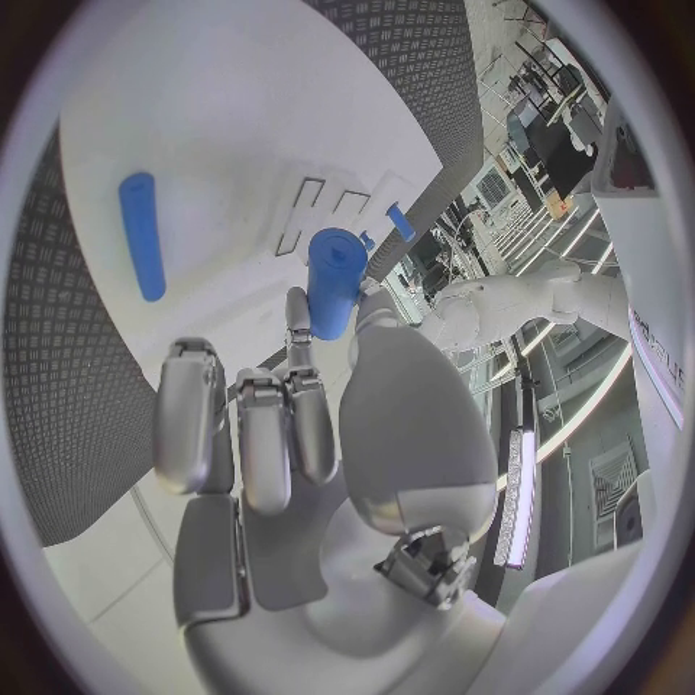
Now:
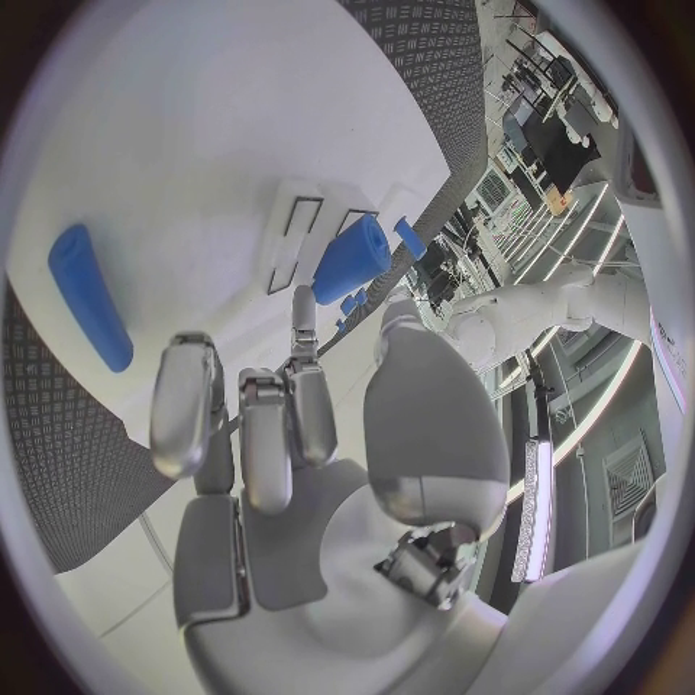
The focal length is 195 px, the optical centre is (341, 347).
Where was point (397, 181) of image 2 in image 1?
[389, 170]
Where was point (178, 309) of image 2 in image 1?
[204, 258]
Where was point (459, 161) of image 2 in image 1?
[451, 157]
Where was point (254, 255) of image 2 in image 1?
[267, 221]
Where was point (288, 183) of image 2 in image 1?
[296, 164]
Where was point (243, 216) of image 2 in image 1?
[263, 188]
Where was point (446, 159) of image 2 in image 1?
[438, 155]
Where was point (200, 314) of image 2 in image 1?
[219, 267]
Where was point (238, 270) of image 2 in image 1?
[254, 232]
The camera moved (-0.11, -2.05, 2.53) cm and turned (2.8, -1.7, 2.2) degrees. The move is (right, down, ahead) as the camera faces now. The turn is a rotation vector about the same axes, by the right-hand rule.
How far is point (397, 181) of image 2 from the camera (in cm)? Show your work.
Match in image 1: (389, 170)
Lens distortion: too large to triangulate
Depth by eye ≈ 14.8 cm
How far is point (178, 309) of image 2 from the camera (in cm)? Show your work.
Match in image 1: (204, 258)
Lens distortion: too large to triangulate
Depth by eye ≈ 7.8 cm
